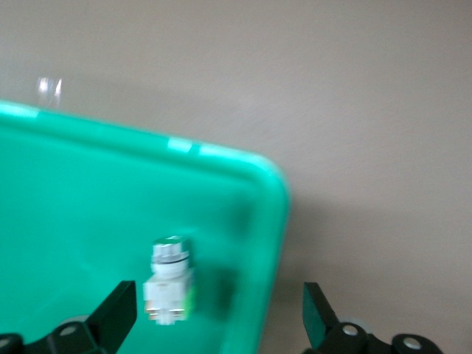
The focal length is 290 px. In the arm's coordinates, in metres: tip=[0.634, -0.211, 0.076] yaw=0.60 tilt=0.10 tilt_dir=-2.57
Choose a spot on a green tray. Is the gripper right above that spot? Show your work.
Green tray: pixel (92, 189)
Where the gripper would land: (236, 243)
Offset right in the picture ≈ -0.129 m
Offset up in the picture ≈ 0.048 m
Picture right, in the arm's axes = (cos(yaw), sin(yaw)) = (cos(0.60), sin(0.60)) = (0.825, 0.565)
Picture up, in the arm's axes = (-sin(yaw), cos(yaw)) = (-0.565, 0.825)
Move = offset right × picture right + offset up × picture up = -0.129 × (0.825, 0.565) + 0.048 × (-0.565, 0.825) = (-0.134, -0.033) m
Target = tip + move = (0.634, -0.211) + (-0.134, -0.033) = (0.500, -0.244) m
Length of the move = √((-0.134)² + (-0.033)²) = 0.138 m
Lined up (within 0.02 m)? 0.138 ≥ 0.02, so no
